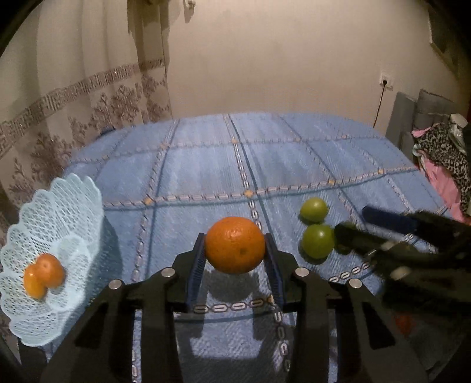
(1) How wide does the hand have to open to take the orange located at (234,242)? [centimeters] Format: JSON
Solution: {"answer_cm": 3.6}
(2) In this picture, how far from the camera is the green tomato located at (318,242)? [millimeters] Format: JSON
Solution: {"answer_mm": 148}
